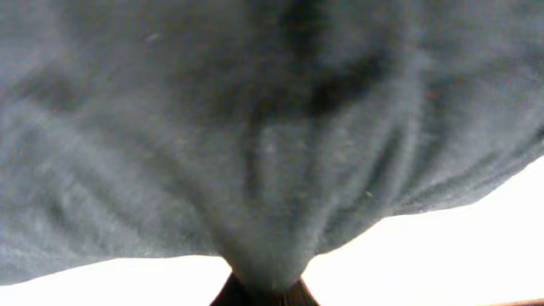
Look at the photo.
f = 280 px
Quick one: point (508, 250) nearer the lens than point (483, 286)? True or false?
true

Range to point (457, 260)? Tell me briefly.
Depth: 193 millimeters.

Is point (535, 218) nearer to the point the photo was taken from than point (462, 265)? True or false?
true

How far do you reckon point (457, 260) is from point (462, 265)? Answer in a sentence.
It comes to 12 millimeters.

Could you work out the distance between point (535, 218) and point (483, 286)? Tell me briefly.
About 95 millimeters apart.

